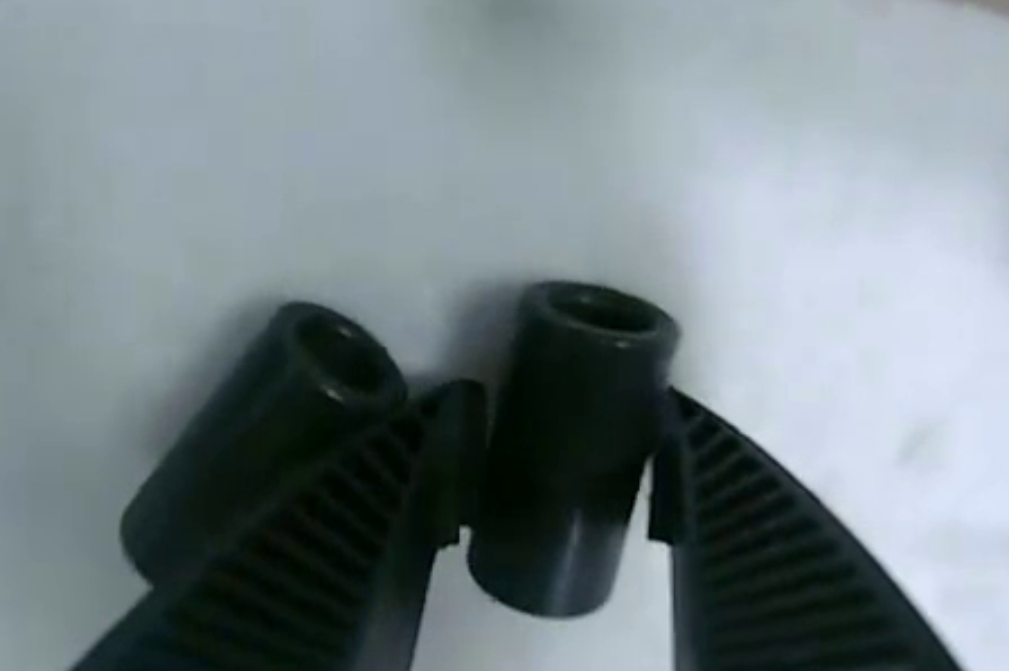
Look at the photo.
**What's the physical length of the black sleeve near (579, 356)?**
about 37 millimeters

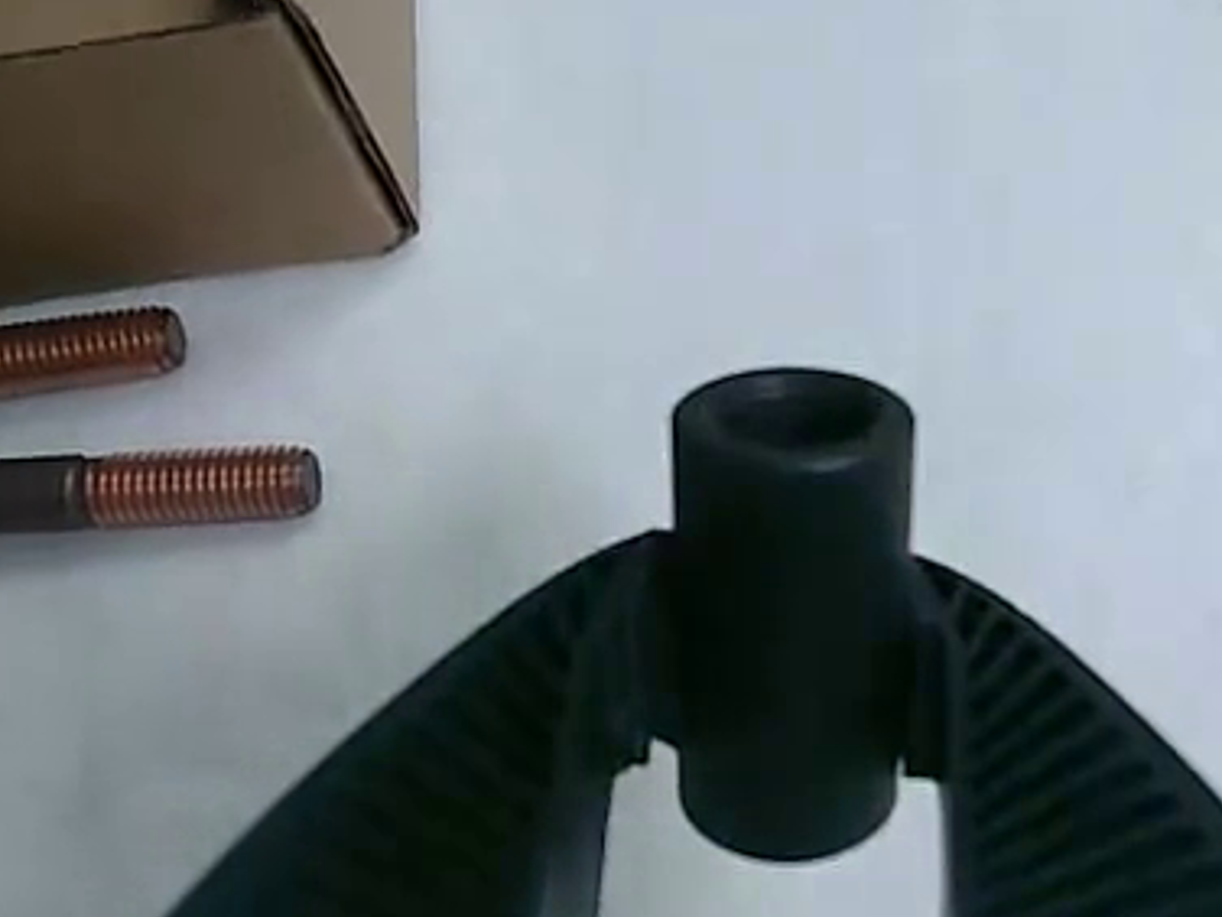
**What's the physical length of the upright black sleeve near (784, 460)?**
about 41 millimeters

